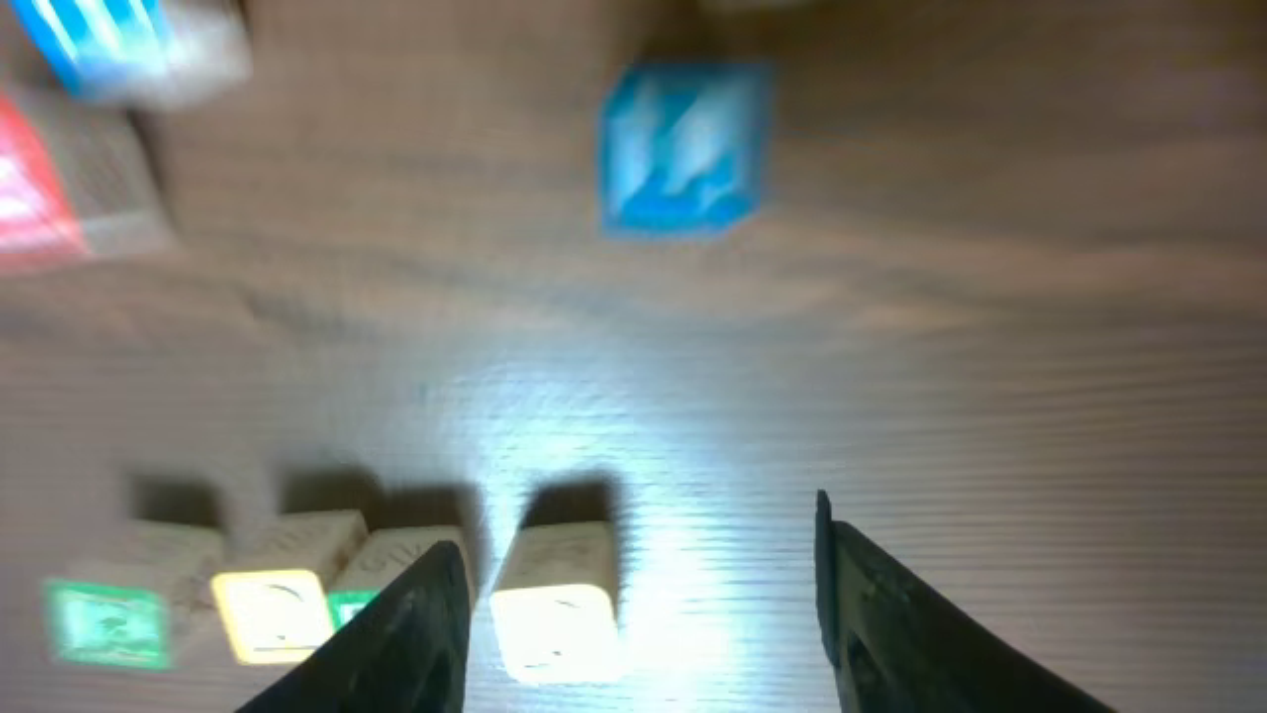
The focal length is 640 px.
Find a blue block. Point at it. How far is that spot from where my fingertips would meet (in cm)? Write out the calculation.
Where the fingertips would meet: pixel (626, 590), depth ≈ 9.5 cm
Blue block: pixel (687, 109), depth ≈ 13.0 cm
Ahead = object depth - fingertip depth = 13.0 - 9.5 = 3.5 cm
Right of the fingertips ≈ 1.2 cm
Down from the fingertips ≈ -8.4 cm
Straight-line distance = √(ahead² + right² + down²) = √(3.5² + 1.2² + (-8.4)²) = 9.2 cm
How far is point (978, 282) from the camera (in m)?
0.168
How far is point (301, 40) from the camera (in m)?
0.159
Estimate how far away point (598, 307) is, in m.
0.175
